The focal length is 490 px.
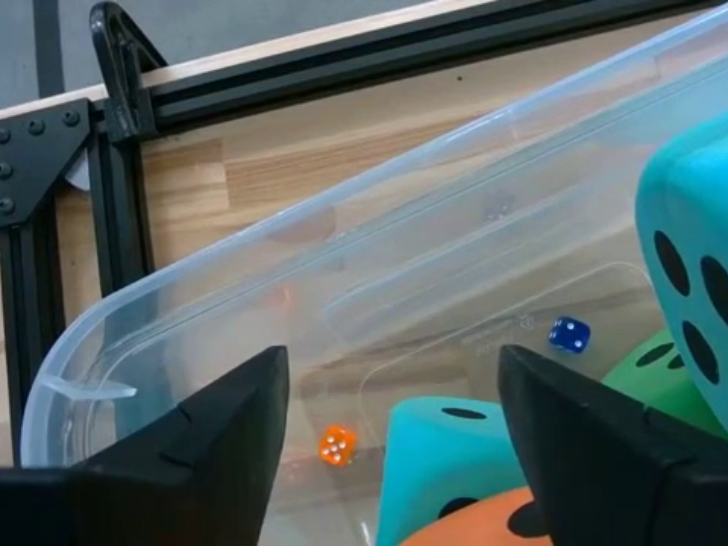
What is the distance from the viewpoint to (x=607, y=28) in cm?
25.8

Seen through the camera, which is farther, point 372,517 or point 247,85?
point 247,85

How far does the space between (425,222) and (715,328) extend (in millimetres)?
152

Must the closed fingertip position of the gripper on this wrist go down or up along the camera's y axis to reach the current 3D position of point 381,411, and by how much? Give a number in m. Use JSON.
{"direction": "down", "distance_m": 0.048}

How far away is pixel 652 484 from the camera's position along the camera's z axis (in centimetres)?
6.0

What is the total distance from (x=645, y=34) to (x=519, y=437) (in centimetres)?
25.2

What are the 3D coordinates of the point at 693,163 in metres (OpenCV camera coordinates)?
(0.068, -0.023, 0.103)

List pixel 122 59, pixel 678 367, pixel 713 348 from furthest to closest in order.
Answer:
pixel 122 59
pixel 678 367
pixel 713 348

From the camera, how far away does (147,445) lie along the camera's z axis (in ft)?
0.20

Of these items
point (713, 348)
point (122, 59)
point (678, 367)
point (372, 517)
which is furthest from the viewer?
point (122, 59)

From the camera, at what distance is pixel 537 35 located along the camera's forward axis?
0.26 m

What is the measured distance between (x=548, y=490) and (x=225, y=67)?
0.825 ft

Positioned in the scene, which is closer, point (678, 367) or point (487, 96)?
point (678, 367)

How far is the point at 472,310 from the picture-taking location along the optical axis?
0.24 m

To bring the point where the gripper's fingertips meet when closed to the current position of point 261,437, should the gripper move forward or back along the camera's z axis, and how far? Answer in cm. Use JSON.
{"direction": "back", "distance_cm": 2.7}

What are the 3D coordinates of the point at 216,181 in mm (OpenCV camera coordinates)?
(-82, -50, 268)

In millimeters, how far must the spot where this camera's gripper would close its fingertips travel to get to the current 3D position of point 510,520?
57

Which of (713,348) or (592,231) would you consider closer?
(713,348)

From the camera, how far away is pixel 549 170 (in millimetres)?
251

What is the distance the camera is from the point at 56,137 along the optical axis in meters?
0.26

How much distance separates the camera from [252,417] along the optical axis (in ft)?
0.26

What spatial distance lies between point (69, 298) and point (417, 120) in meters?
0.21

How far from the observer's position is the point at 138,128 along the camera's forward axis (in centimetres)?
25.0

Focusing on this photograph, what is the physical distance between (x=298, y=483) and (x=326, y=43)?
0.740ft

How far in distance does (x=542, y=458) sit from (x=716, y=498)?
37 mm

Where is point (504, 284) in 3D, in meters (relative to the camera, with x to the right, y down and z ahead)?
(0.069, 0.006, 0.245)

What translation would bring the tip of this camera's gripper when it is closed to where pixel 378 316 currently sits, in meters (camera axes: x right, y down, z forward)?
(0.000, 0.002, 0.139)
